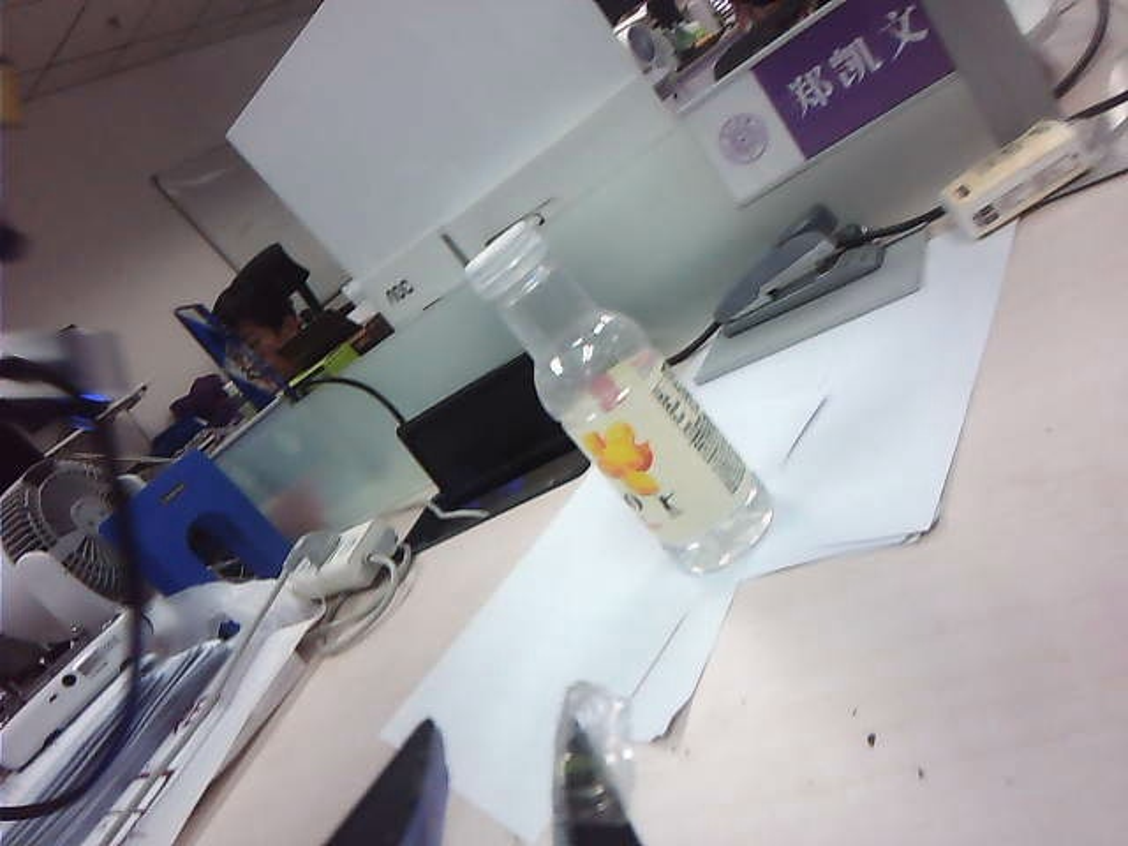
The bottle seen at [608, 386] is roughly 6.0 centimeters across.
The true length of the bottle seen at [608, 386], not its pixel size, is 20.2 centimeters.
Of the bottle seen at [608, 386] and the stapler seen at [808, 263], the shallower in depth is the bottle.
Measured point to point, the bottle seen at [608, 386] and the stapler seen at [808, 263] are 29.2 centimeters apart.
